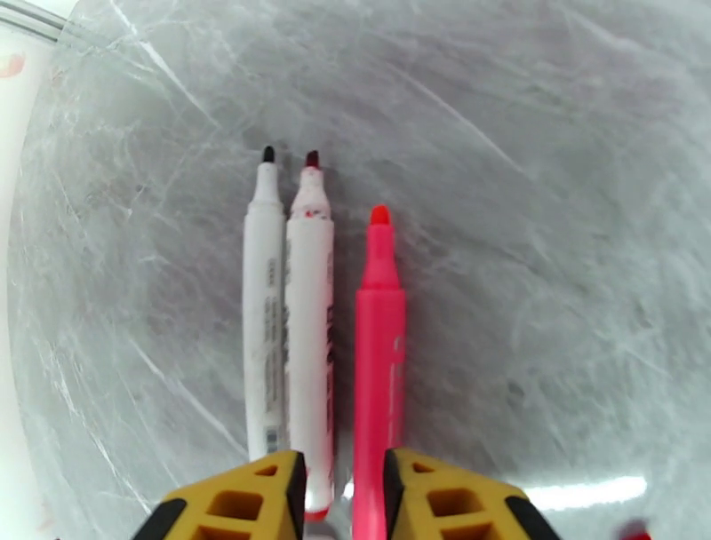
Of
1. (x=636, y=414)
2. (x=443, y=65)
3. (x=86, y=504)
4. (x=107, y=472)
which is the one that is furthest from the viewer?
(x=86, y=504)

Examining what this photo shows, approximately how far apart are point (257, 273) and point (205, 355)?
0.05 meters

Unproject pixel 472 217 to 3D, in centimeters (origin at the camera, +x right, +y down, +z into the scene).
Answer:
(3.9, -2.0, 11.2)

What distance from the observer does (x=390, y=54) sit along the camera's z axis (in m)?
0.12

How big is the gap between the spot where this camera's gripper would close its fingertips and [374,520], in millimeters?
34

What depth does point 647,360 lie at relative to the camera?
3.49 inches

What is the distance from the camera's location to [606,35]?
9.0 cm

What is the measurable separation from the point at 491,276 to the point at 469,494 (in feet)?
0.22

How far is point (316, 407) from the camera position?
4.50 inches

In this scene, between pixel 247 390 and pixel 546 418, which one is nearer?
pixel 546 418

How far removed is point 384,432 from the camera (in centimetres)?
10.6

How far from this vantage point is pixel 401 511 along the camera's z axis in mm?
67

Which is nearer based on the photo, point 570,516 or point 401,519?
point 401,519

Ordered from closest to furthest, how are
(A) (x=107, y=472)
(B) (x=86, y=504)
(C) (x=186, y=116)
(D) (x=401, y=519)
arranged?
(D) (x=401, y=519), (C) (x=186, y=116), (A) (x=107, y=472), (B) (x=86, y=504)

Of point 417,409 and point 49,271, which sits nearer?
point 417,409

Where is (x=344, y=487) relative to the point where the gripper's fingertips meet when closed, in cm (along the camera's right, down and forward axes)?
(-0.4, 2.9, 3.4)

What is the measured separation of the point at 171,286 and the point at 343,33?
0.436ft

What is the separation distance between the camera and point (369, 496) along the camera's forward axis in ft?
0.35

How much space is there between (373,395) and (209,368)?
7.7 cm

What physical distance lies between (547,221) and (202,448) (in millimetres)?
167

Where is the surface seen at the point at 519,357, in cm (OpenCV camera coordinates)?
(5.3, 2.4, 10.5)

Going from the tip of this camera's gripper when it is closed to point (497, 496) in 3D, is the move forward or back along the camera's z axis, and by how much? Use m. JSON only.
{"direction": "back", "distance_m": 0.028}

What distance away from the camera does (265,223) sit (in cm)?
12.2

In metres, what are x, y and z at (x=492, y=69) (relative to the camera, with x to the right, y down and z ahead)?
(0.051, -0.075, 0.108)

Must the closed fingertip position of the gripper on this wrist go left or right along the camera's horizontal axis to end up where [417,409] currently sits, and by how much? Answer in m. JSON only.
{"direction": "right", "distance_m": 0.020}

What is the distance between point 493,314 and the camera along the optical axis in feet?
0.36

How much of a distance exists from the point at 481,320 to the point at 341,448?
6.6 centimetres
